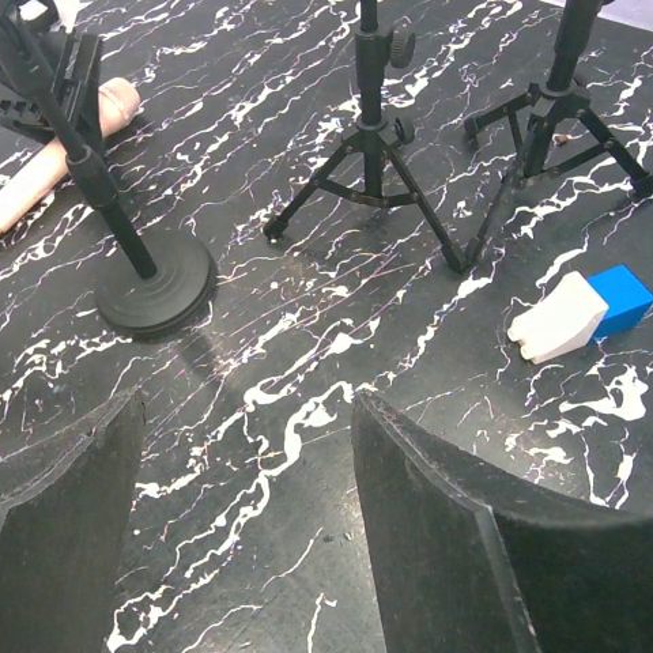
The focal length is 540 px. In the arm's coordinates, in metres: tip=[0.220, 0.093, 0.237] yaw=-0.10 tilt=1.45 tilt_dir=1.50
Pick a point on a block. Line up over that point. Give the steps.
Block: pixel (580, 310)
Spot straight below the gripper: (321, 556)
Error right in the picture ≈ 0.179 m
Error up in the picture ≈ 0.132 m
Picture right, in the arm's axes = (cos(yaw), sin(yaw)) = (cos(-0.10), sin(-0.10)) = (0.995, -0.100)
Picture up, in the arm's axes = (-sin(yaw), cos(yaw)) = (0.100, 0.995)
Move = error right · picture right + error up · picture up = 0.179 · (0.995, -0.100) + 0.132 · (0.100, 0.995) = (0.191, 0.113) m
Goal = tip + move = (0.220, 0.093) + (0.191, 0.113) = (0.411, 0.206) m
Length of the move = √(0.191² + 0.113²) = 0.222 m
Lined up to begin with (within 0.02 m)? 0.222 ≥ 0.02, so no
